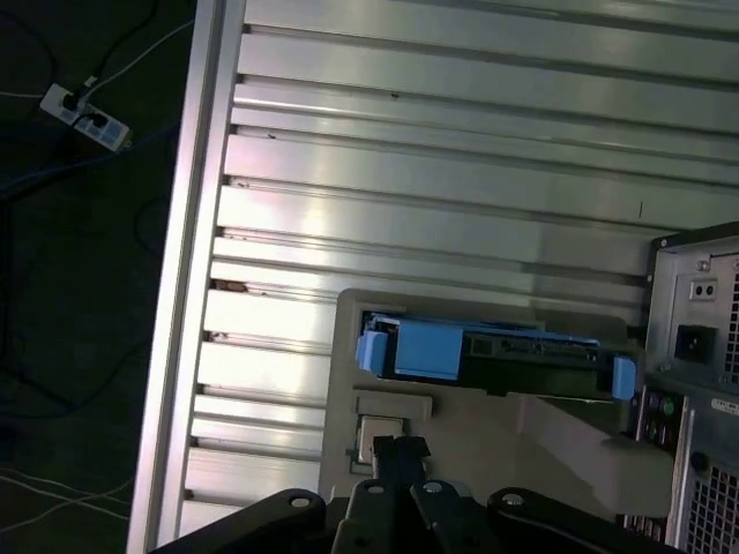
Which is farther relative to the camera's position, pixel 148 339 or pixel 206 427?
pixel 148 339

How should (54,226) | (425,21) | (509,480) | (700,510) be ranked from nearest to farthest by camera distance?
(700,510)
(509,480)
(425,21)
(54,226)

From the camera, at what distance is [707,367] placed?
292 millimetres

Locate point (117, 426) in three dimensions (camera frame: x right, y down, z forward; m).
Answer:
(-0.635, 0.367, 1.156)

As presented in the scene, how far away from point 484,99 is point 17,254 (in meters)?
1.266

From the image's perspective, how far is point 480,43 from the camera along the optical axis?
1.167 feet

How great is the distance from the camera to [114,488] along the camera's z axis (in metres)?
1.156

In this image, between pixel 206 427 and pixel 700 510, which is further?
pixel 206 427

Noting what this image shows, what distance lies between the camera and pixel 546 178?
0.352 metres

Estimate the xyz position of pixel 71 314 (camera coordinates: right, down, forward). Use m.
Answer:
(-0.754, 0.082, 1.157)

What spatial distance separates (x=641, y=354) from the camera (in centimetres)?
31.3

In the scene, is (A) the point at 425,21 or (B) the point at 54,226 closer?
(A) the point at 425,21

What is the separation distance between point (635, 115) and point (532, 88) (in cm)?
8.3

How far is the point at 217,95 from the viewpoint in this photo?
350 mm

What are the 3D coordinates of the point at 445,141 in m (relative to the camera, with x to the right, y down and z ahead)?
(0.061, -0.109, 0.353)

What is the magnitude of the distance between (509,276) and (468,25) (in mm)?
199

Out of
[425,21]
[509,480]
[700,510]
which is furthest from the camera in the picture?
[425,21]

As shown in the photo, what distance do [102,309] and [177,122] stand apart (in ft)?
1.705

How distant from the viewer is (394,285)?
348 mm

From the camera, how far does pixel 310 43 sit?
356 millimetres

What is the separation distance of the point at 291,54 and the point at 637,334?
1.124 ft

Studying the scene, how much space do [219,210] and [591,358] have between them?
27.4cm

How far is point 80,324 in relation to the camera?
3.797ft
